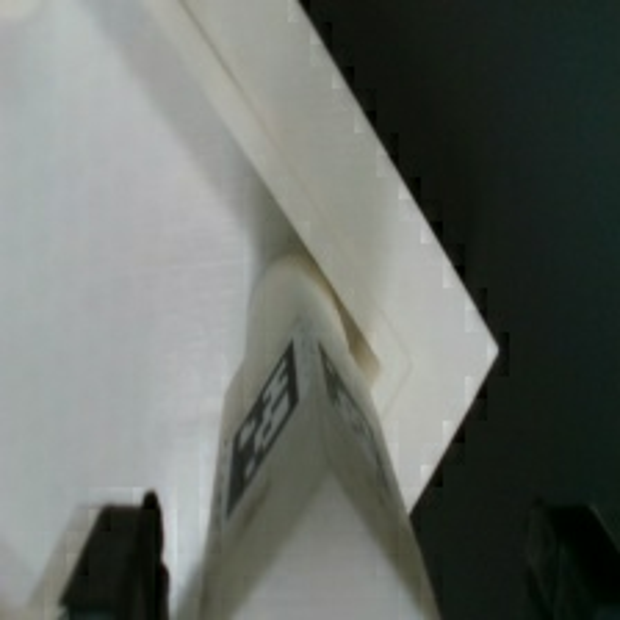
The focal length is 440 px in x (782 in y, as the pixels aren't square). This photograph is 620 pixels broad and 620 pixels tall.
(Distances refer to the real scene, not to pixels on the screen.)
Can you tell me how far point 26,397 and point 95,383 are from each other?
23mm

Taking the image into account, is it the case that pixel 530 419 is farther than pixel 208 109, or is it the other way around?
pixel 530 419

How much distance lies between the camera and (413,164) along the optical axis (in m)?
0.15

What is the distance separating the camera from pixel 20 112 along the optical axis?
136 millimetres

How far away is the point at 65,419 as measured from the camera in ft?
0.50

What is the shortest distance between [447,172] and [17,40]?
0.461ft

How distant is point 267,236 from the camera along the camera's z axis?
151 mm

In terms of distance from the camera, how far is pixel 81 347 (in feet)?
0.49

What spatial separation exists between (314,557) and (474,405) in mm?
122

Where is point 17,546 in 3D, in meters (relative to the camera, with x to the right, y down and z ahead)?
(-0.107, 0.049, 0.158)

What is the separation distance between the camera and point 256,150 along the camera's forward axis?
0.12 metres

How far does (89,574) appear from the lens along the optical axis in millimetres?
69

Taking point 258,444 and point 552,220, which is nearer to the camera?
point 258,444

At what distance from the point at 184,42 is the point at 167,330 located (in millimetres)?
60

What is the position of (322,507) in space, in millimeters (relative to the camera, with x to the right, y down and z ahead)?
(1, 17, 66)

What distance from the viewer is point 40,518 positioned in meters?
0.16

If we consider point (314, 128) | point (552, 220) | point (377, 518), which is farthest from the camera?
point (552, 220)

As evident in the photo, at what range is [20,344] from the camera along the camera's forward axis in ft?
0.48

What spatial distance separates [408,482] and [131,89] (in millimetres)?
113

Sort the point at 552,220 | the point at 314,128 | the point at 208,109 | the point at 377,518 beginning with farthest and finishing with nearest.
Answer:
1. the point at 552,220
2. the point at 208,109
3. the point at 314,128
4. the point at 377,518

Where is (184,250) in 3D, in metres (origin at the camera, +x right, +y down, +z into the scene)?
(-0.044, -0.010, 0.149)

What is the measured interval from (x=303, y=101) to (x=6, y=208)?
0.10 metres

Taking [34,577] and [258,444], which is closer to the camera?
[258,444]
